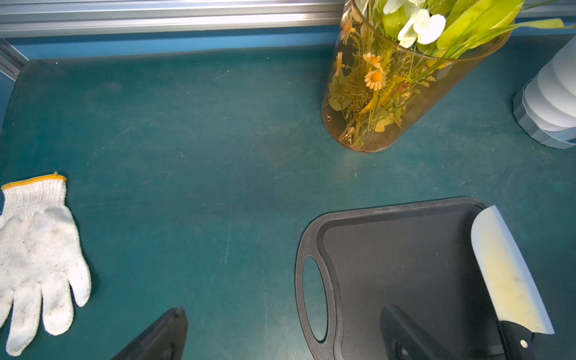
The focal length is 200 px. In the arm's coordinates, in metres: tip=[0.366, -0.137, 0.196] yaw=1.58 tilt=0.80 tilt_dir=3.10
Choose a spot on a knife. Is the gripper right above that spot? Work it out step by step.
Knife: at (514, 295)
Where the gripper would land: (277, 278)
Error right in the image: about 0.284 m
Error up in the image: about -0.019 m
Image right, in the arm's axes = (cos(yaw), sin(yaw)) = (cos(1.58), sin(1.58)) = (-0.009, 1.000)
Image up, in the arm's axes = (-sin(yaw), cos(yaw)) = (-1.000, -0.009)
Move = error right * image right + error up * image up = 0.284 * (-0.009, 1.000) + (-0.019) * (-1.000, -0.009) = (0.016, 0.284) m
Target = tip + move = (0.366, -0.137) + (0.016, 0.284) = (0.382, 0.147) m
Distance to move = sqrt(0.016^2 + 0.284^2) = 0.284 m
Lined up (within 0.02 m)? 0.284 >= 0.02, so no
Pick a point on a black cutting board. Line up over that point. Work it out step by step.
Black cutting board: at (394, 254)
Where the gripper would land: (277, 278)
Error right in the image: about 0.163 m
Error up in the image: about 0.027 m
Image right, in the arm's axes = (cos(yaw), sin(yaw)) = (cos(1.58), sin(1.58)) = (-0.009, 1.000)
Image up, in the arm's axes = (-sin(yaw), cos(yaw)) = (-1.000, -0.009)
Move = error right * image right + error up * image up = 0.163 * (-0.009, 1.000) + 0.027 * (-1.000, -0.009) = (-0.028, 0.163) m
Target = tip + move = (0.366, -0.137) + (-0.028, 0.163) = (0.338, 0.026) m
Distance to move = sqrt((-0.028)^2 + 0.163^2) = 0.165 m
Lined up to begin with (within 0.02 m)? 0.165 >= 0.02, so no
